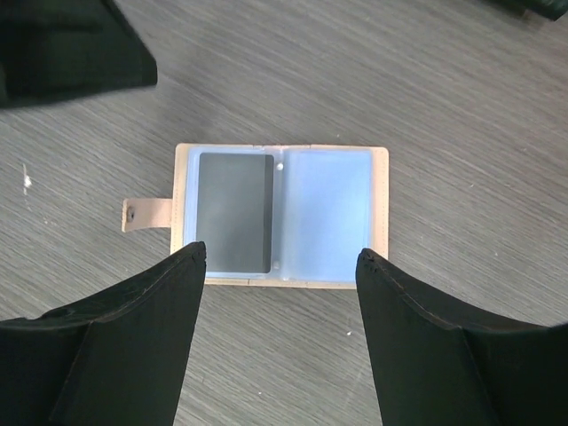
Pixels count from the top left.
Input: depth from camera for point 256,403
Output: 24.9 cm
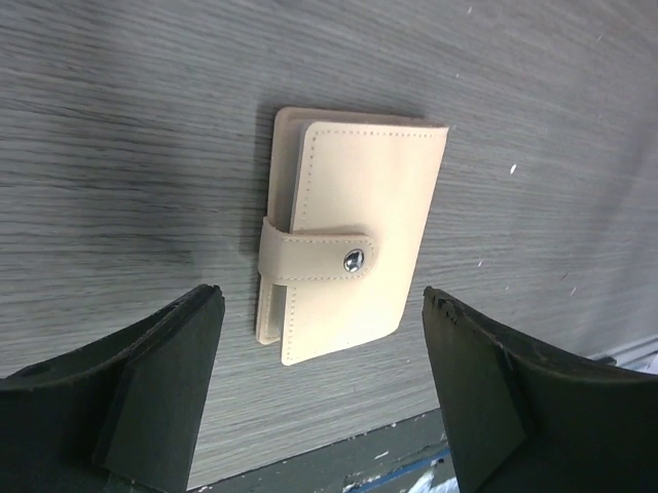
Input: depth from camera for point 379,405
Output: 26.7 cm
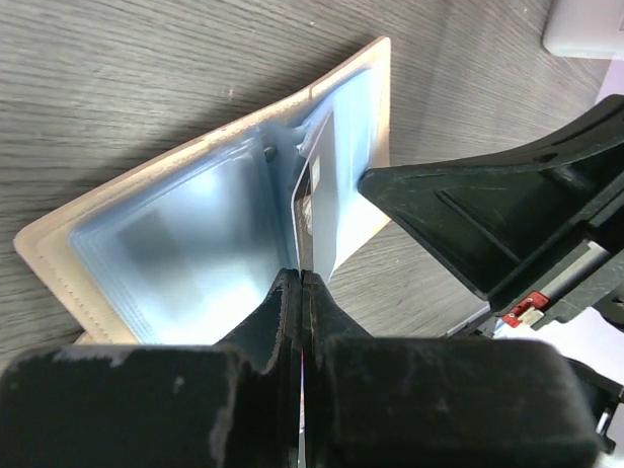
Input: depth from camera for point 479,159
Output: 18.2 cm
